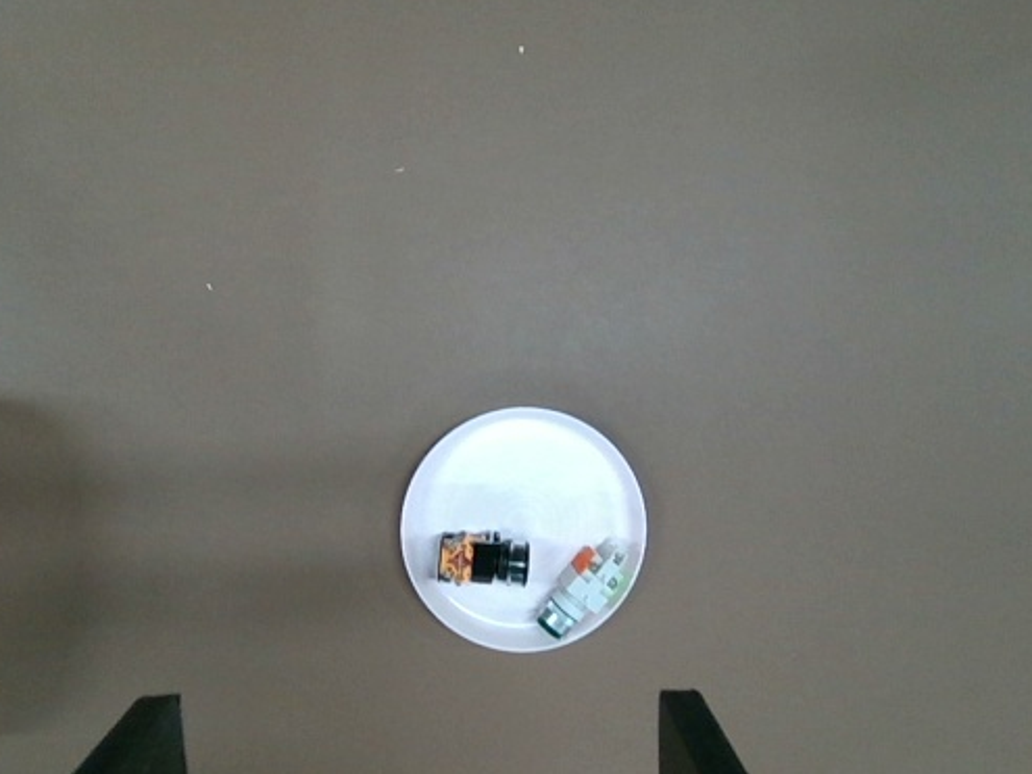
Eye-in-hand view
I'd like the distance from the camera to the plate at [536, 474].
Somewhere near 0.616 meters.
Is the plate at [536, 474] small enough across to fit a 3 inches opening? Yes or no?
No.
